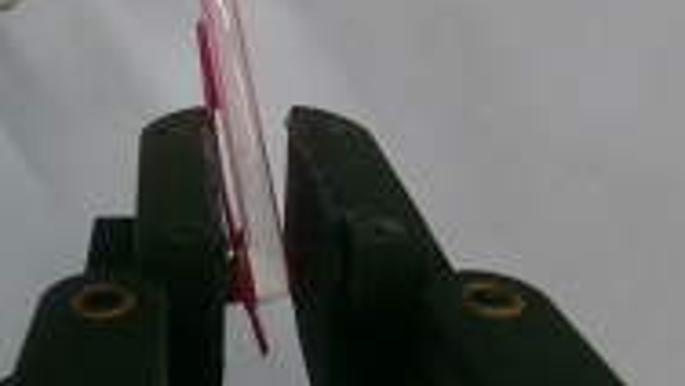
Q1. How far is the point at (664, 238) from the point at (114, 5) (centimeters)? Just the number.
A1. 12.4

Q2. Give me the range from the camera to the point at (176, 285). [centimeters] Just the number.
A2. 7.6

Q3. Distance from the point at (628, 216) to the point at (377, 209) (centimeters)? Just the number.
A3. 10.8

